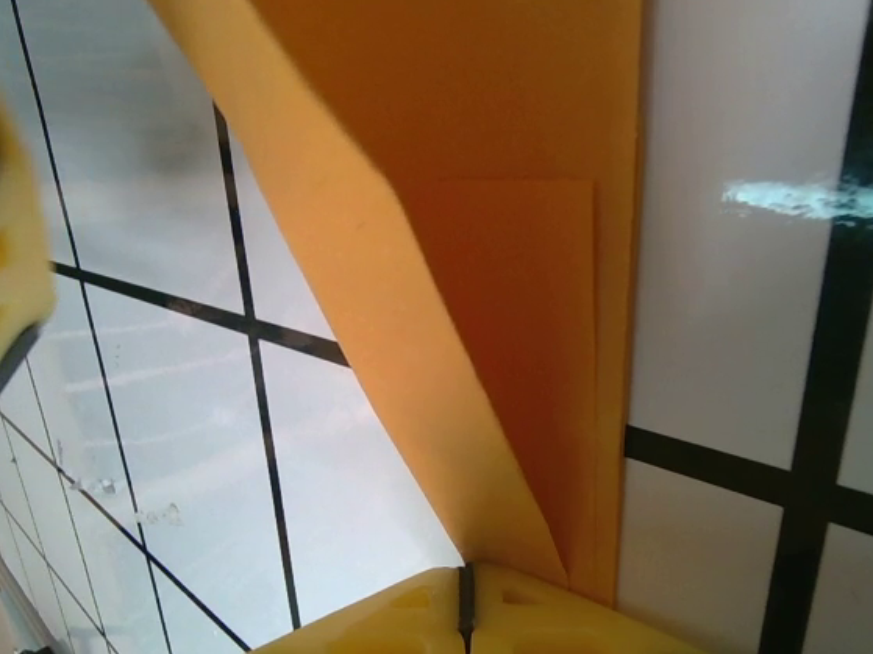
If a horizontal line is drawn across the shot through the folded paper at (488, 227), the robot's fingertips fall below it.
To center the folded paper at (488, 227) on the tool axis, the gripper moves 2 mm right and 56 mm up.
